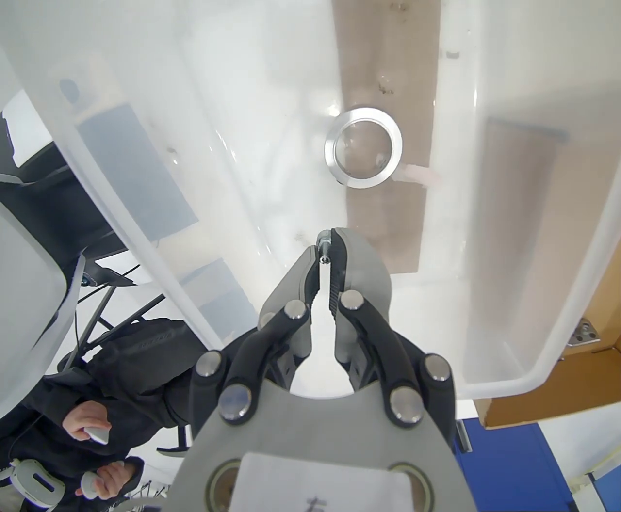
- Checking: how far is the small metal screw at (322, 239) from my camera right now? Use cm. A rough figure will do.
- 13cm.
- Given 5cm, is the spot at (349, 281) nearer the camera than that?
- No.
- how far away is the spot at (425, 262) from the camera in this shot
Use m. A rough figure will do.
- 0.21m.
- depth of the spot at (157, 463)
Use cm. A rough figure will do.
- 334cm.
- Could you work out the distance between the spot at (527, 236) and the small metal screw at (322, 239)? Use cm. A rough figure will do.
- 12cm.
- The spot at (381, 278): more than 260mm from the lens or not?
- No.
